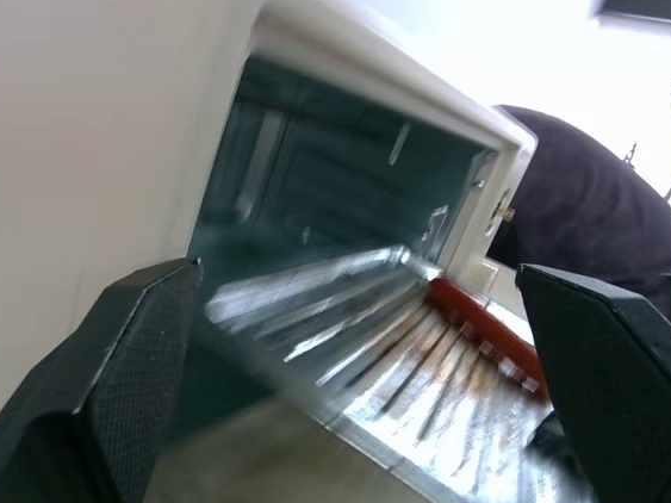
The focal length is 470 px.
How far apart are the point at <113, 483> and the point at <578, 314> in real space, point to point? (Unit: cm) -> roughly 7.9 centimeters
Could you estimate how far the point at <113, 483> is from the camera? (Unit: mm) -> Around 64 millimeters.
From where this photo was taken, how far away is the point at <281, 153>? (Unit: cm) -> Maybe 42.7 centimeters.
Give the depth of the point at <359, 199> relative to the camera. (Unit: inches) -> I'd estimate 17.8 inches.
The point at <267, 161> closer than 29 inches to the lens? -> yes
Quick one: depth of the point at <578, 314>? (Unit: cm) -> Approximately 8.3 centimeters.
